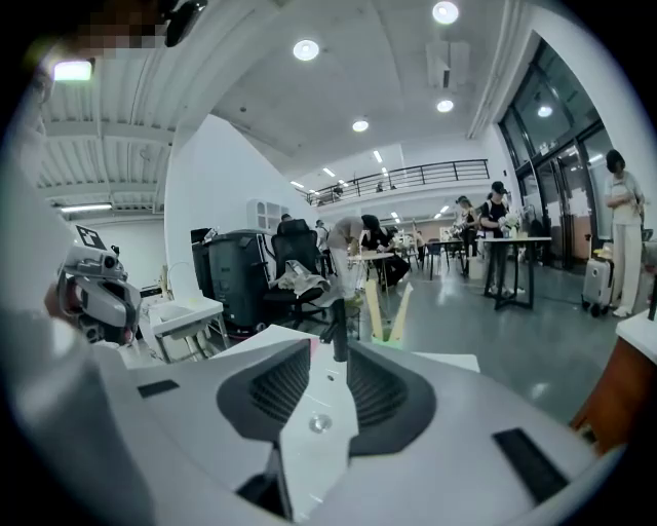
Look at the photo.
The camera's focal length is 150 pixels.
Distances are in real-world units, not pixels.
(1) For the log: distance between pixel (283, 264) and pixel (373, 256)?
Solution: 0.93 m.
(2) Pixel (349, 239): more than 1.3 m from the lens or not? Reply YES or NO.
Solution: YES.
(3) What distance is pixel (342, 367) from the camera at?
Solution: 0.36 m.
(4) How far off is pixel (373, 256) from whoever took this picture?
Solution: 1.46 m.
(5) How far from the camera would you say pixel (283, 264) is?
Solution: 1.62 m.
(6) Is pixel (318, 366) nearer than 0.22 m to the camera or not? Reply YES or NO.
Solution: NO.
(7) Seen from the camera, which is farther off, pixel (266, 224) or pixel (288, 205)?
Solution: Pixel (288, 205).
